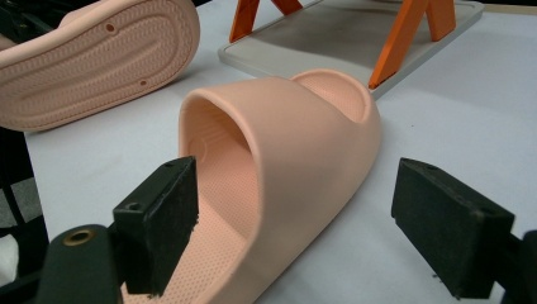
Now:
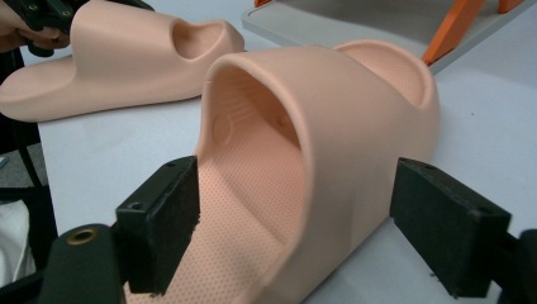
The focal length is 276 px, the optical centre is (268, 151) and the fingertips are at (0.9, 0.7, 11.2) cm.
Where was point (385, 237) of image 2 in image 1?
[340, 232]
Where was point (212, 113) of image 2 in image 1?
[187, 137]
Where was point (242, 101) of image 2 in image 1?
[214, 126]
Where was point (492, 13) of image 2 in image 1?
[426, 41]
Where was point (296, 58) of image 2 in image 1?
[252, 89]
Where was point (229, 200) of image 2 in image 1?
[205, 210]
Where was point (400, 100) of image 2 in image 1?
[340, 118]
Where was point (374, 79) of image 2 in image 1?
[317, 101]
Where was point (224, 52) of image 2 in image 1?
[195, 87]
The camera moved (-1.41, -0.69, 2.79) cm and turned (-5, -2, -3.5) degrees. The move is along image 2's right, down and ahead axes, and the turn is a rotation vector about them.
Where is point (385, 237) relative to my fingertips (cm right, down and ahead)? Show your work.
Same point in image 1: (340, 232)
Lens distortion: small
Without the rotation = (340, 232) rotated by (5, 2, 3.5) degrees = (344, 212)
Parallax in x = 344 − 385 = -41 px
Pixels from centre = 344 − 268 = 76 px
Depth = (focal length × move right − pixels from centre × move ahead) ÷ parallax = (276 × (-1.41) − 76 × 2.79) ÷ (-41) = (-389.16 − 212.04) ÷ (-41) = -601.2 ÷ (-41) = 14.7 cm
Right of the camera = (x − centre x) × depth ÷ focal length = (385 − 268) × 14.7 ÷ 276 = 6.2 cm
Down from the camera = (y − centre y) × depth ÷ focal length = (237 − 151) × 14.7 ÷ 276 = 4.6 cm
Offset = (right, down, depth) − fingertips = (6.2, 4.6, 14.7) − (0.9, 0.7, 11.2) = (5.3, 3.9, 3.5) cm
Would the fingertips close on that exact spot? no
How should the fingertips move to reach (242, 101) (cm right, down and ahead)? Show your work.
Same point in image 1: (214, 126)
Lens distortion: small
Without the rotation = (214, 126) rotated by (5, 2, 3.5) degrees = (226, 99)
Parallax in x = 226 − 242 = -16 px
Pixels from centre = 226 − 268 = -42 px
Depth = (focal length × move right − pixels from centre × move ahead) ÷ parallax = (276 × (-1.41) − (-42) × 2.79) ÷ (-16) = (-389.16 − (-117.18)) ÷ (-16) = -271.98 ÷ (-16) = 17.0 cm
Right of the camera = (x − centre x) × depth ÷ focal length = (242 − 268) × 17.0 ÷ 276 = -1.6 cm
Down from the camera = (y − centre y) × depth ÷ focal length = (101 − 151) × 17.0 ÷ 276 = -3.1 cm
Offset = (right, down, depth) − fingertips = (-1.6, -3.1, 17.0) − (0.9, 0.7, 11.2) = (-2.5, -3.8, 5.8) cm
Would the fingertips close on that exact spot? no
